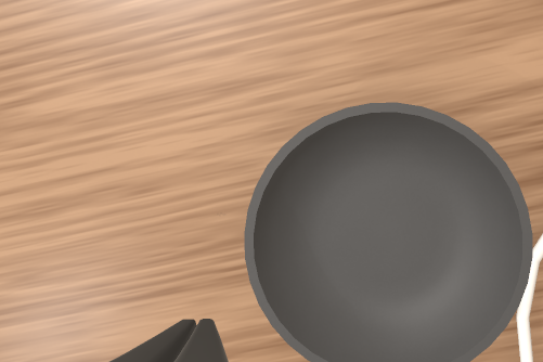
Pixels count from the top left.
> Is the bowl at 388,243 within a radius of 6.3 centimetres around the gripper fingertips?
No.
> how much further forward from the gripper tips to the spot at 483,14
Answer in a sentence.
The approach-axis offset between the TCP and the spot at 483,14 is 8.8 centimetres.
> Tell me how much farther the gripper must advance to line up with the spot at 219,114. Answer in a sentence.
The approach-axis offset between the TCP and the spot at 219,114 is 9.5 centimetres.
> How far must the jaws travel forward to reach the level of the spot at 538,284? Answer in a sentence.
The spot at 538,284 lies ahead of the gripper tips, along the gripper axis, by 9.0 centimetres.
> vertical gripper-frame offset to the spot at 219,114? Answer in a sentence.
According to the wrist camera, the spot at 219,114 sits relative to the claw's center line at 4.5 centimetres up.
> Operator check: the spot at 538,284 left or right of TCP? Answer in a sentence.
In the photo, the spot at 538,284 is found to the right of the gripper.
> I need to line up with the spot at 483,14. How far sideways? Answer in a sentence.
Seen from the wrist camera, the spot at 483,14 is offset from the fingertips by 7.5 centimetres right.
